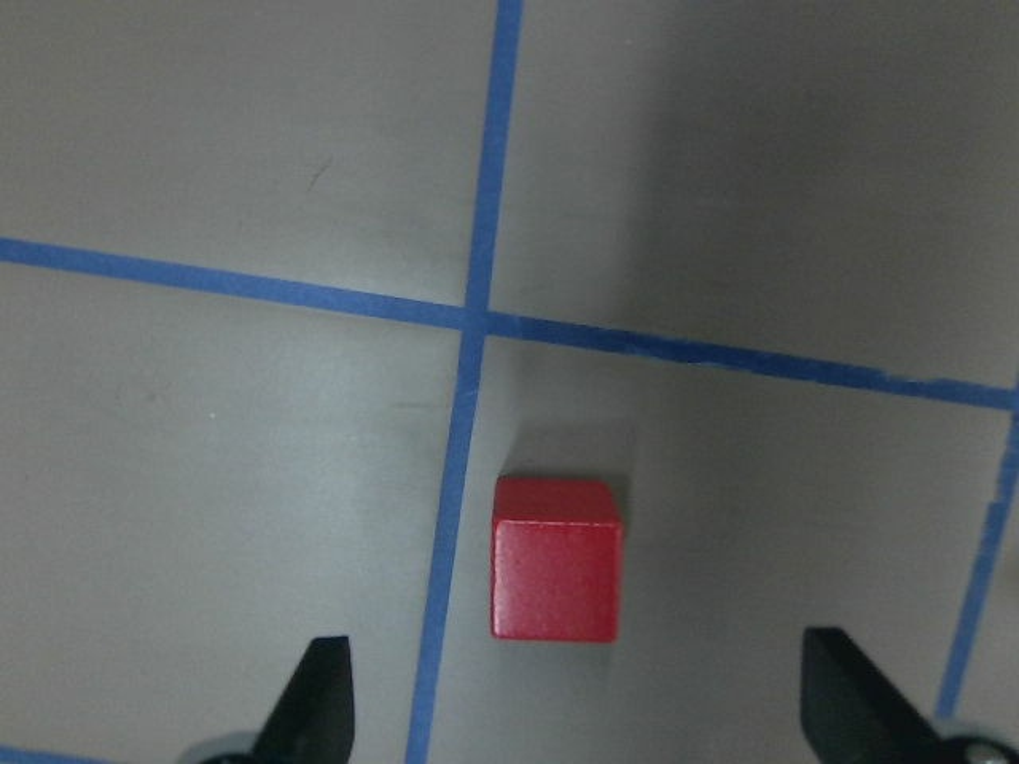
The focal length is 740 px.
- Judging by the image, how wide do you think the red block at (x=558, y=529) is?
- 4.6 centimeters.
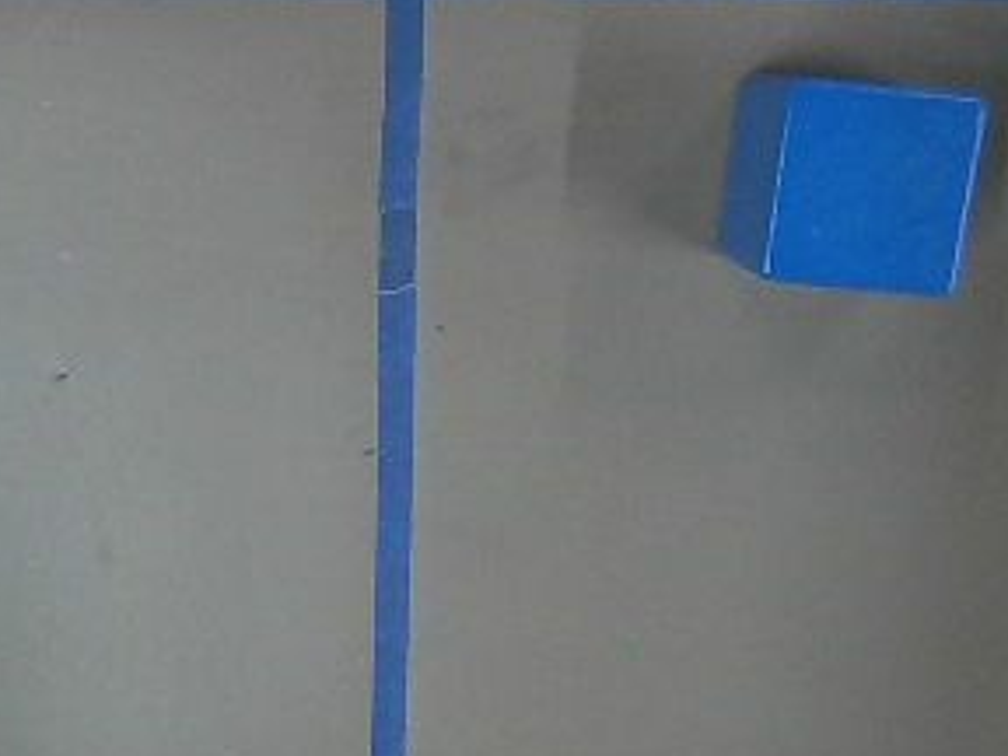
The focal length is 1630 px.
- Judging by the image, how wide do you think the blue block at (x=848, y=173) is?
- 6.3 centimeters.
